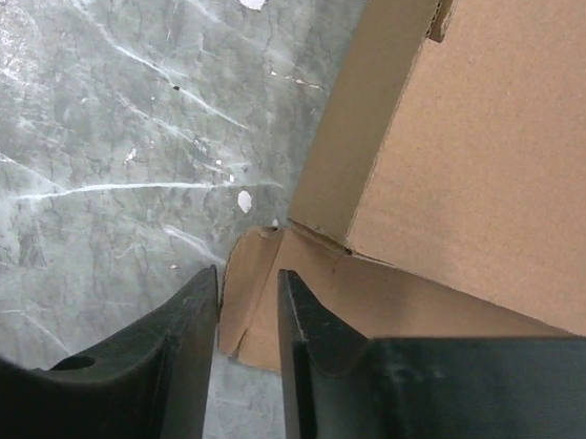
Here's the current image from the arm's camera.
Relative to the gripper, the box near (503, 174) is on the right.
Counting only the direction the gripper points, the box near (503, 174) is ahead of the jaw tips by 1.4cm.
